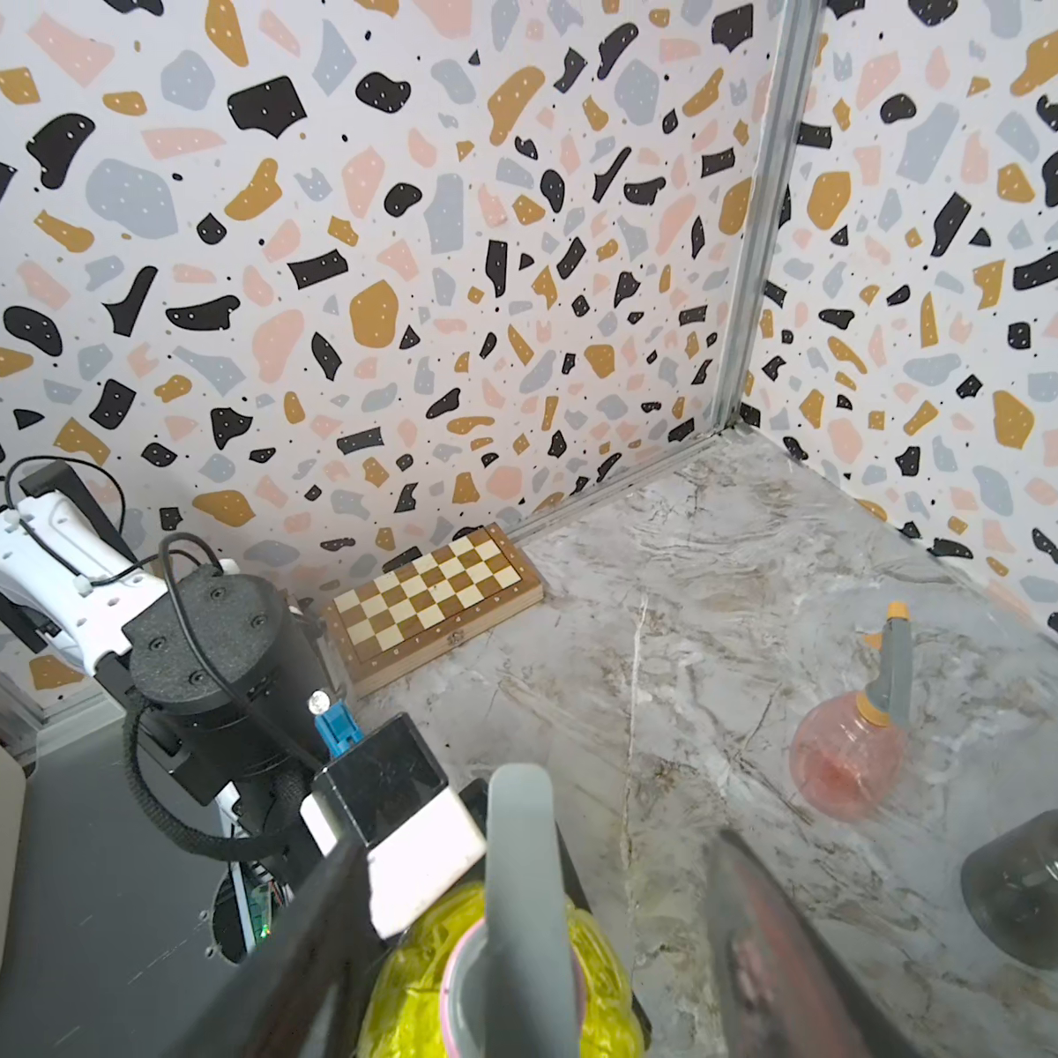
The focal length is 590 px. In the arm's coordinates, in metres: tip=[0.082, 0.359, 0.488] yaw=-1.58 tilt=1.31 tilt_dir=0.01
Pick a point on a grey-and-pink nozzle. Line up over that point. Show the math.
Grey-and-pink nozzle: pixel (522, 879)
Spot straight below the gripper: (547, 894)
Offset right in the image: about -0.004 m
Offset up in the image: about 0.002 m
Image right, in the arm's axes = (cos(yaw), sin(yaw)) = (cos(-1.58), sin(-1.58)) = (-0.009, -1.000)
Image up, in the arm's axes = (-sin(yaw), cos(yaw)) = (1.000, -0.009)
Move = offset right * image right + offset up * image up = -0.004 * (-0.009, -1.000) + 0.002 * (1.000, -0.009) = (0.002, 0.004) m
New position = tip + move = (0.082, 0.359) + (0.002, 0.004) = (0.084, 0.363) m
Distance to move = sqrt(0.002^2 + 0.004^2) = 0.004 m
Lined up already (within 0.02 m)? 0.004 < 0.02, so yes
